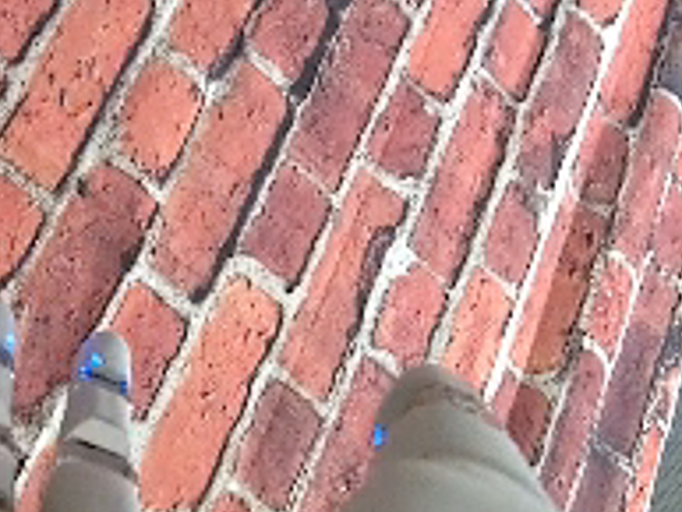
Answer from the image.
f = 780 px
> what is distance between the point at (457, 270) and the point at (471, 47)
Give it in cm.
~20.0 centimetres
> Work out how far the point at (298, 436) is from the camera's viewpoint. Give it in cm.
~62.9 centimetres
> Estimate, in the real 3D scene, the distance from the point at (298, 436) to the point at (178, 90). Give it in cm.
~26.6 centimetres
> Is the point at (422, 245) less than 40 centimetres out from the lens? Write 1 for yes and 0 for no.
0
